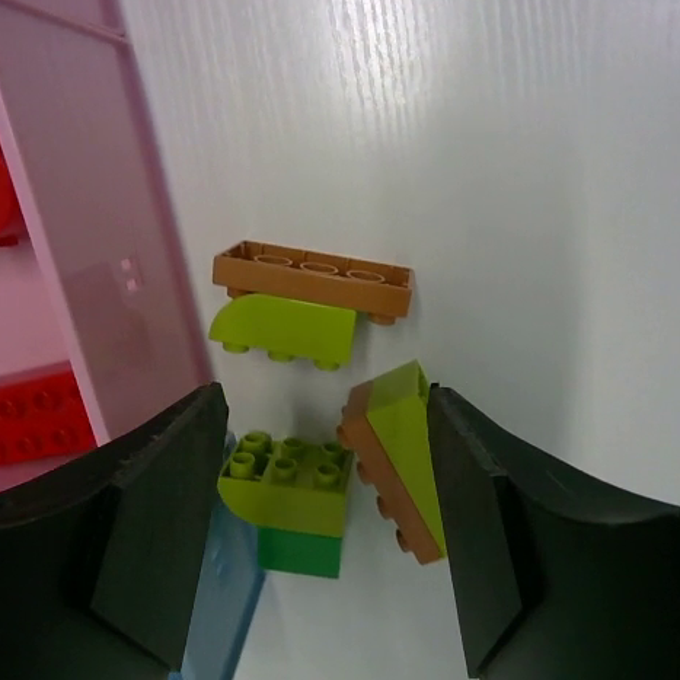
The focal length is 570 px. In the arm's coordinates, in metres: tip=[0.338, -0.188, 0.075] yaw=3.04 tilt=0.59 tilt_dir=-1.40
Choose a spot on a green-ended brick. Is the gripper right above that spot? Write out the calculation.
Green-ended brick: pixel (291, 329)
Spot straight below the gripper: (351, 352)
Gap right in the image ~ -0.020 m
Gap up in the image ~ 0.007 m
Image right, in the arm's axes = (cos(yaw), sin(yaw)) = (cos(3.04), sin(3.04)) = (-0.995, 0.101)
Image up, in the arm's axes = (-sin(yaw), cos(yaw)) = (-0.101, -0.995)
Move = gap right * image right + gap up * image up = -0.020 * (-0.995, 0.101) + 0.007 * (-0.101, -0.995) = (0.019, -0.009) m
Goal = tip + move = (0.338, -0.188) + (0.019, -0.009) = (0.357, -0.197) m
Length of the move = sqrt(0.019**2 + (-0.009)**2) = 0.021 m
Lined up (within 0.02 m)? 0.021 >= 0.02, so no
